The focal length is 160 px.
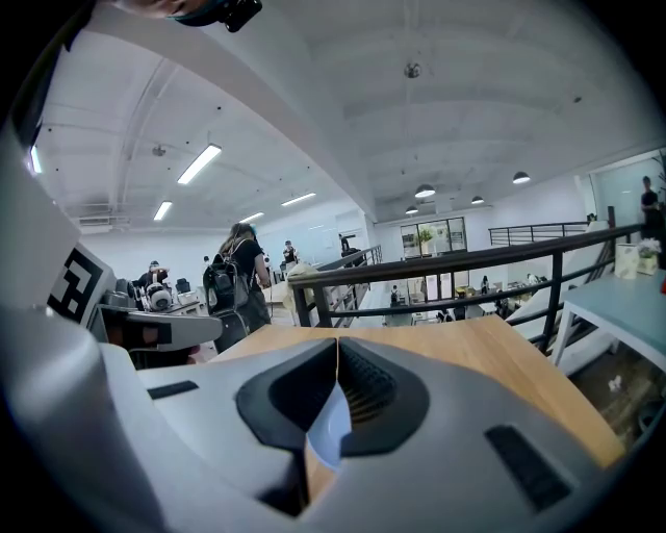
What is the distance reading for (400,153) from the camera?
11.184ft

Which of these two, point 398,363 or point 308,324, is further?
point 308,324

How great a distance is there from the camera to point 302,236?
5.423 meters

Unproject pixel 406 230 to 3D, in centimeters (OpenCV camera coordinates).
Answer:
(272.8, -131.9, 598.7)

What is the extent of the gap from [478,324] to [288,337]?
31.85 inches

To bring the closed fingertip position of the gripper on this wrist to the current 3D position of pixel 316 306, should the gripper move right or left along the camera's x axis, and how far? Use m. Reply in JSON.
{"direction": "left", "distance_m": 0.116}

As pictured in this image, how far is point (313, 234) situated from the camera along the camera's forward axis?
17.512 feet

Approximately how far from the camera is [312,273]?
845 millimetres

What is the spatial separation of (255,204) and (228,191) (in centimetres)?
141.4

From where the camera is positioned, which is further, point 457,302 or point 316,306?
point 316,306

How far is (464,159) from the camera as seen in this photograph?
331.6 centimetres

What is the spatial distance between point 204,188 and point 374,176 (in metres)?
5.016

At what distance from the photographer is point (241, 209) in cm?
537.3

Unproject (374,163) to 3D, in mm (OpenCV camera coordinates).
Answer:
(970, -2736, 3849)

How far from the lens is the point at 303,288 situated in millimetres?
918

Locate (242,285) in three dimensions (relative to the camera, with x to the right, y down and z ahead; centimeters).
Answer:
(-69.7, 16.4, 103.1)

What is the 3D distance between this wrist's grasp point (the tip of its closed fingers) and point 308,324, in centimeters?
88.7

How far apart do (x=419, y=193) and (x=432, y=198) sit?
2.605 m

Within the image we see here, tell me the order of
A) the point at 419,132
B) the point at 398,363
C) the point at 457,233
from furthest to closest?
the point at 457,233 > the point at 419,132 > the point at 398,363

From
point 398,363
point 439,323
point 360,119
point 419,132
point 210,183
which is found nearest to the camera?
point 398,363

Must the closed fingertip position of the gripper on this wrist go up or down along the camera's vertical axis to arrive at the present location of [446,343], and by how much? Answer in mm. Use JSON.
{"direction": "down", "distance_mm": 217}

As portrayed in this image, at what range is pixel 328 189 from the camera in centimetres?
474.7

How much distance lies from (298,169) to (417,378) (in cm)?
479.3

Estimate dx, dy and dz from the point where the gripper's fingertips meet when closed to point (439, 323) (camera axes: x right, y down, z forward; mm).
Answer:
(422, 195, 453)

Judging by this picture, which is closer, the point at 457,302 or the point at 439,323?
the point at 439,323

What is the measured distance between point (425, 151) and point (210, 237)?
23.394ft

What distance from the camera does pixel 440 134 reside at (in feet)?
8.502
